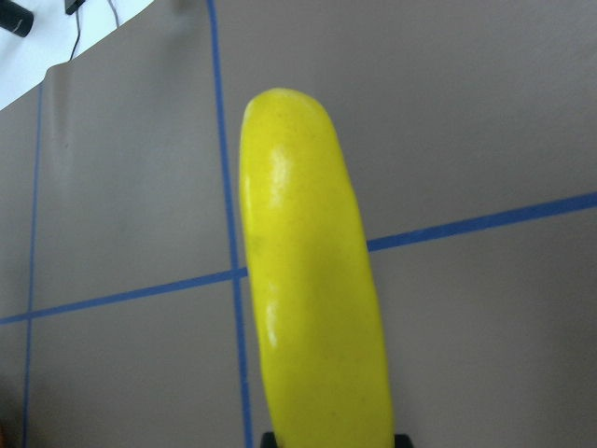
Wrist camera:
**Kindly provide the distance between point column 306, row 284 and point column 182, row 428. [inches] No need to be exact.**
17 inches.

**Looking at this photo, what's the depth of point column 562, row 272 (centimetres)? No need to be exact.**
29 centimetres.

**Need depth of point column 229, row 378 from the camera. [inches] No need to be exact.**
18 inches.

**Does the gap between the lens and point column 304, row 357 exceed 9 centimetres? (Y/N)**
Y.

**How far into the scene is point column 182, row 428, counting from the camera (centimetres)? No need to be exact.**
48 centimetres.

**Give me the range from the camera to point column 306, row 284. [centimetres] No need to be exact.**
12 centimetres.

